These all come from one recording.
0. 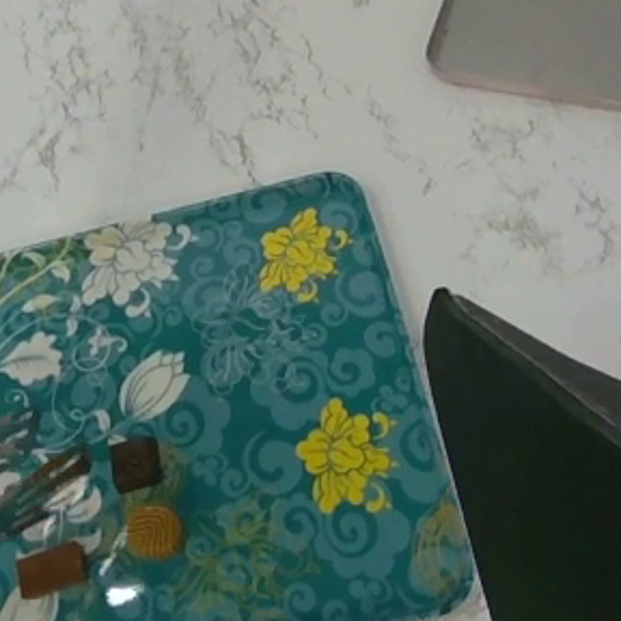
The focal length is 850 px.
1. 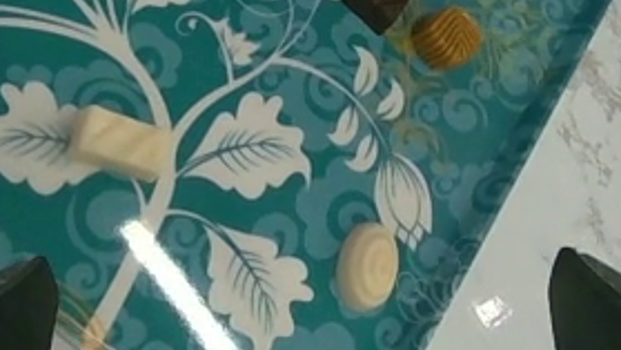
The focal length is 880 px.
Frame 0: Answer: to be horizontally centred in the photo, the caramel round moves right.
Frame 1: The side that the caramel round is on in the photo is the right.
